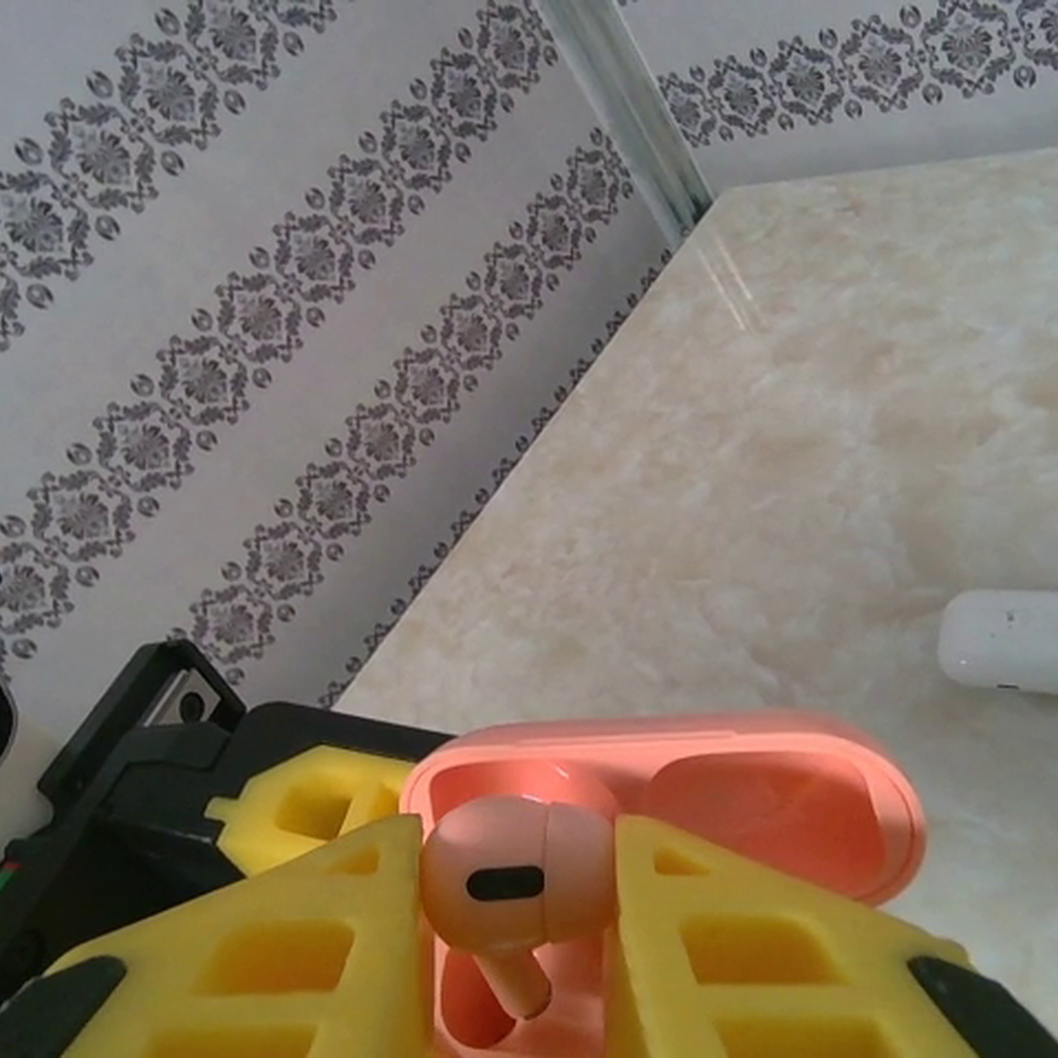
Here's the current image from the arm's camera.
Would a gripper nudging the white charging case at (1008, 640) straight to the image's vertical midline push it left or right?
Left.
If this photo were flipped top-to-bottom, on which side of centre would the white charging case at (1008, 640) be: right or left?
Right.
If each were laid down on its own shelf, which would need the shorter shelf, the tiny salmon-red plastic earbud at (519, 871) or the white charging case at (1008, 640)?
The tiny salmon-red plastic earbud.
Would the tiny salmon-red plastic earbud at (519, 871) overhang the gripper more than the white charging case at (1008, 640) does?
No.
